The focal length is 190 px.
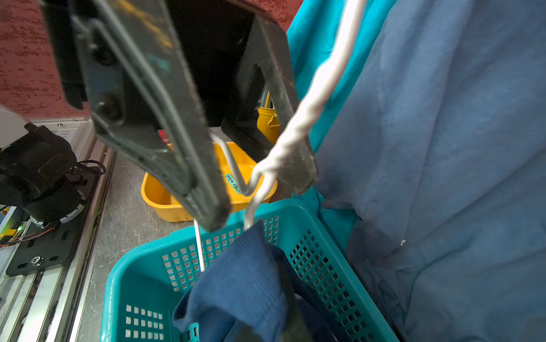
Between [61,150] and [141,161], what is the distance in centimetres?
34.0

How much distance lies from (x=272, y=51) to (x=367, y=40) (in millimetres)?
236

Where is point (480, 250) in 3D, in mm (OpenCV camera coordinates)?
(264, 96, 239)

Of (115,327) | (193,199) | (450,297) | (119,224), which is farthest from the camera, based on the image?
(119,224)

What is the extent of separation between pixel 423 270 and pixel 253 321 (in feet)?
1.088

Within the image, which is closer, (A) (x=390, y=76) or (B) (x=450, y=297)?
(A) (x=390, y=76)

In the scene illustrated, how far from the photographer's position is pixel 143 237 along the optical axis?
0.339 m

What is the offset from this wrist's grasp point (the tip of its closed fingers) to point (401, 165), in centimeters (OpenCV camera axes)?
(13.8, -5.2, 10.7)

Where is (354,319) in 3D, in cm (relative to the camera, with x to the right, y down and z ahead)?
(10.3, 17.1, 23.2)

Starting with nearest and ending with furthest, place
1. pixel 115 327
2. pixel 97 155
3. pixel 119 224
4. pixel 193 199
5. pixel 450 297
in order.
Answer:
pixel 193 199
pixel 115 327
pixel 450 297
pixel 119 224
pixel 97 155

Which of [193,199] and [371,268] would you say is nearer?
[193,199]

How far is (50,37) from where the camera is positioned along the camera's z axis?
7.1 cm

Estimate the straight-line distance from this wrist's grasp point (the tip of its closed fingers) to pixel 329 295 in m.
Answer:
0.223

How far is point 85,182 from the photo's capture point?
0.383 metres

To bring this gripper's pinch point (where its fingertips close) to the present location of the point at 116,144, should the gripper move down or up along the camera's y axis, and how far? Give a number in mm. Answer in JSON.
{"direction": "up", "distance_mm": 60}

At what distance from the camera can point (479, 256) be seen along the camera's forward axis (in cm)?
24.0

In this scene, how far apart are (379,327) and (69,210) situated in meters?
0.485

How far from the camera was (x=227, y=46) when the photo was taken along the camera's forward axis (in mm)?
100

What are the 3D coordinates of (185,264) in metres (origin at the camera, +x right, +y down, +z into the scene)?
(-0.114, 0.122, 0.261)

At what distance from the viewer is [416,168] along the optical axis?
0.198 metres

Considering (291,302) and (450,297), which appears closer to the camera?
(291,302)

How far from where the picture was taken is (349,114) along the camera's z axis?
9.57 inches

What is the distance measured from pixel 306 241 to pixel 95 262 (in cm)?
33.6

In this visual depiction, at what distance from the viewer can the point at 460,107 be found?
0.615ft

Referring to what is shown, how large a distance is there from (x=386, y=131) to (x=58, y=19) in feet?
0.802

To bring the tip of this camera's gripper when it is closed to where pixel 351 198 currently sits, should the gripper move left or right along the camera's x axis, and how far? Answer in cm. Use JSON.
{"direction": "right", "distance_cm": 10.3}

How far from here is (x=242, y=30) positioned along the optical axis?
0.098m
